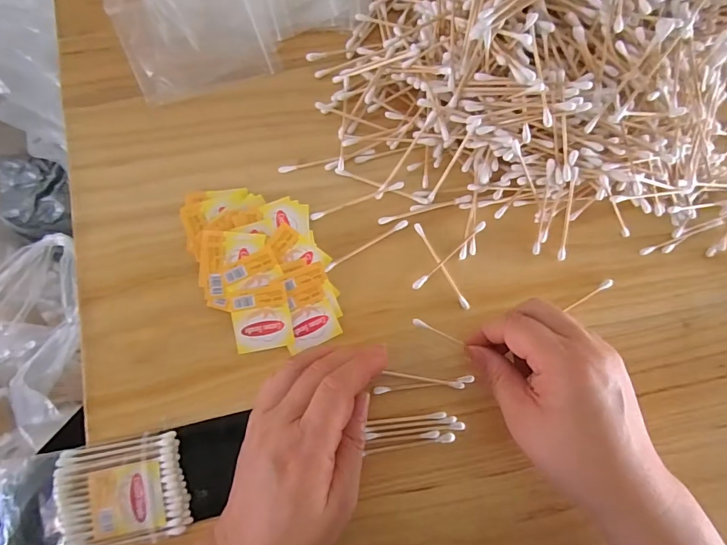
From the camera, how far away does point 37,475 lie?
27.2 cm

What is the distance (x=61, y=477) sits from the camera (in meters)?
0.27

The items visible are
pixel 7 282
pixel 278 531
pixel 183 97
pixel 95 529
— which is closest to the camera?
pixel 278 531

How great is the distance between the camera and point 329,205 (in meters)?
0.31

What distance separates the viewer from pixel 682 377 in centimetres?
33.2

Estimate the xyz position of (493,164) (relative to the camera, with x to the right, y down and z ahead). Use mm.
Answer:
(91, -76, 302)

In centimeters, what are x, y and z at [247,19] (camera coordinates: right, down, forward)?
(-8.6, -18.8, 31.6)

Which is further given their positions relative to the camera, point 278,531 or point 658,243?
point 658,243

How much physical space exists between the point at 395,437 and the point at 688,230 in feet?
0.90

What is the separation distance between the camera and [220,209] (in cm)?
30.4

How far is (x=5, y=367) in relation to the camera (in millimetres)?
589

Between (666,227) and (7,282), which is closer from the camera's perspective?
(666,227)

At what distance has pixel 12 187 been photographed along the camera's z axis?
753 millimetres

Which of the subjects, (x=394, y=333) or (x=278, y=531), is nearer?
(x=278, y=531)

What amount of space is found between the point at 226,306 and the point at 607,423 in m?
0.24

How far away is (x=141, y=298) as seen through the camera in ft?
0.98

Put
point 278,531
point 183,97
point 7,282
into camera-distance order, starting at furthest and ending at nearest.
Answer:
point 7,282 > point 183,97 > point 278,531

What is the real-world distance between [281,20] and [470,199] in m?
0.19

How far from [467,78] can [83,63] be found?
27.7 cm

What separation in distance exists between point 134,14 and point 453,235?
0.28 metres

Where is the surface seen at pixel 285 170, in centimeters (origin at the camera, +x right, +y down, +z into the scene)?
(-5.7, -7.5, 31.6)

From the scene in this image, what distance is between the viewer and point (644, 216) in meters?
0.34

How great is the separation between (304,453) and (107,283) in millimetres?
181
